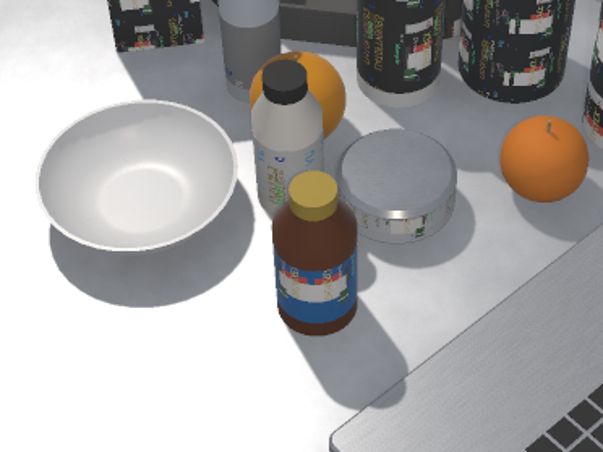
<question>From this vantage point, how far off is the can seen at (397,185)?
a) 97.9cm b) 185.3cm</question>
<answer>a)</answer>
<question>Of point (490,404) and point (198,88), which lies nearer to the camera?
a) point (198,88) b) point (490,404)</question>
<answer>b)</answer>
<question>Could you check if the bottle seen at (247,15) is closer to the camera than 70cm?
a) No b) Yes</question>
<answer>a)</answer>
